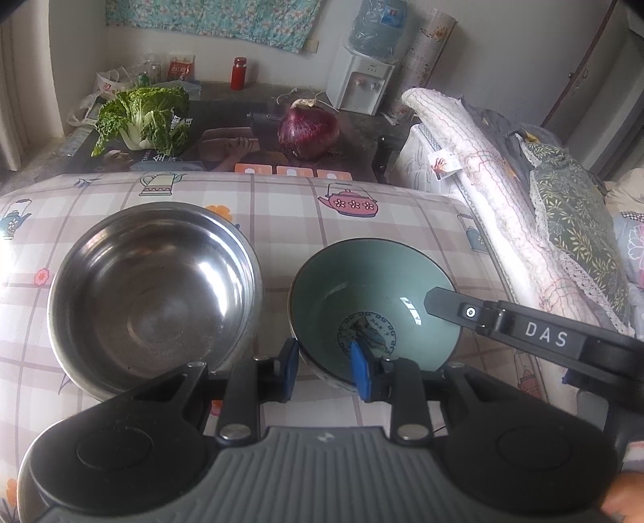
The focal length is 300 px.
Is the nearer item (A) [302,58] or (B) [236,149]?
(B) [236,149]

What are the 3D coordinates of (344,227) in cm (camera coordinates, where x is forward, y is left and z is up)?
(32.7, -2.2, 5.1)

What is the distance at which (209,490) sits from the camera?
0.041 metres

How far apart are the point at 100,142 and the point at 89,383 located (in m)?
0.388

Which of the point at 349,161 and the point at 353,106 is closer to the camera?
the point at 349,161

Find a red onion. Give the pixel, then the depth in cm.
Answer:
(308, 131), 41.3 cm

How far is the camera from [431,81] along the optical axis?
5.156 ft

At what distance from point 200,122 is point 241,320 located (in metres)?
0.454

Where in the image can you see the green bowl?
(374, 298)

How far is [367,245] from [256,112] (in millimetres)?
480

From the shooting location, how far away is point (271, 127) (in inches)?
19.95

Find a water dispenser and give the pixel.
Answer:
(360, 83)

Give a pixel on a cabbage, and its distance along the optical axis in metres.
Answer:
(145, 117), 0.334 metres

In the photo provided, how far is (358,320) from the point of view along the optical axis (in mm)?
198

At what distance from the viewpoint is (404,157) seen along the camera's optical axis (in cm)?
67.5

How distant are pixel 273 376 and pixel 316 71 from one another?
1.934 m

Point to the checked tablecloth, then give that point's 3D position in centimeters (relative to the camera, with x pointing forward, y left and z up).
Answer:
[282,209], at (32.2, 4.6, 7.1)

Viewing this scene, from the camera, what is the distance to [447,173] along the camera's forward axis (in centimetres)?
48.2

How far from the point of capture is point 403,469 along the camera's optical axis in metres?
0.048

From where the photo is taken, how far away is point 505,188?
37.4cm

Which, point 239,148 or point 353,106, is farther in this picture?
point 353,106

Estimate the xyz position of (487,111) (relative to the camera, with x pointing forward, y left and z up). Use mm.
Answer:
(623, -433, 431)

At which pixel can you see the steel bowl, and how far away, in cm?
[153, 290], 22.2 cm
